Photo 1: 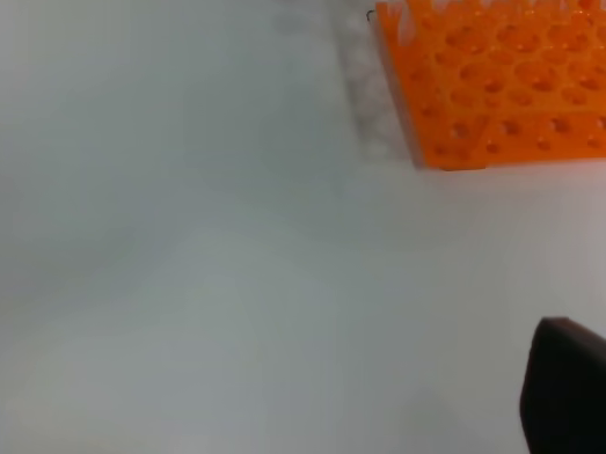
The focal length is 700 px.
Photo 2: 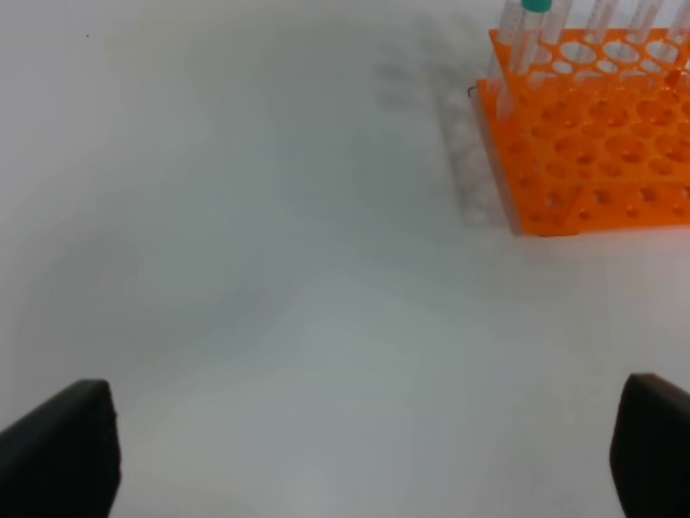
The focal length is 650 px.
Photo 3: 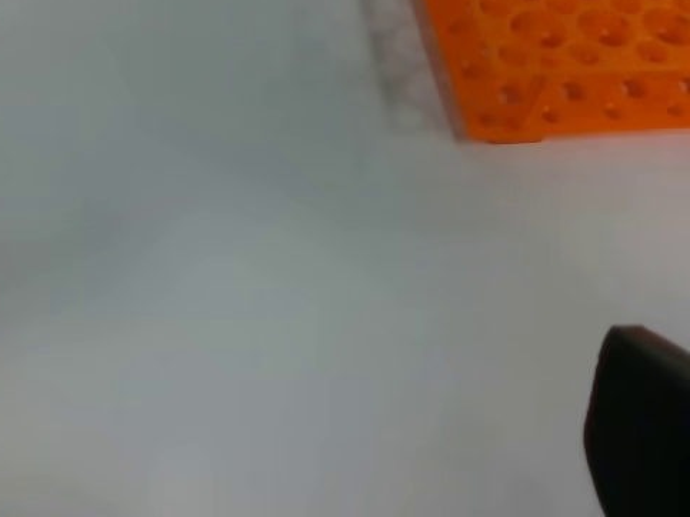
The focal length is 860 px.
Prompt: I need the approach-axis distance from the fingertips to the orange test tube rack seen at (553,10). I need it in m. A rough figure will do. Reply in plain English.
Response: 0.39 m forward.

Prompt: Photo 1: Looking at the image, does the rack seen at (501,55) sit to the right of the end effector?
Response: Yes.

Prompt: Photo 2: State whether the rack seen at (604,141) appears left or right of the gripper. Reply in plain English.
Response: It's right for the rack seen at (604,141).

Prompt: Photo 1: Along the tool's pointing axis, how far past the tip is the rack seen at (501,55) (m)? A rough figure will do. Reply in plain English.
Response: I'd say 0.39 m.

